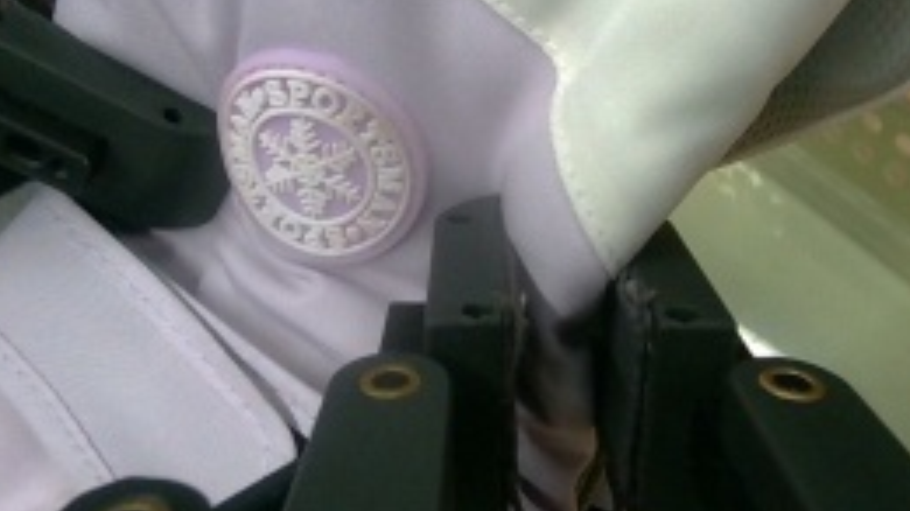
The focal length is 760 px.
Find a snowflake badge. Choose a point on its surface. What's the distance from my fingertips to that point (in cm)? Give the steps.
Where the fingertips would meet: pixel (531, 274), depth ≈ 11.2 cm
Snowflake badge: pixel (320, 152), depth ≈ 9.6 cm
Ahead = object depth − fingertip depth = 9.6 − 11.2 = -1.6 cm
Right of the fingertips ≈ -2.8 cm
Down from the fingertips ≈ -1.6 cm
Straight-line distance = √(ahead² + right² + down²) = √((-1.6)² + (-2.8)² + (-1.6)²) = 3.6 cm
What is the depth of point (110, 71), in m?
0.10
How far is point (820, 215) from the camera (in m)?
0.31
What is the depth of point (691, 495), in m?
0.08
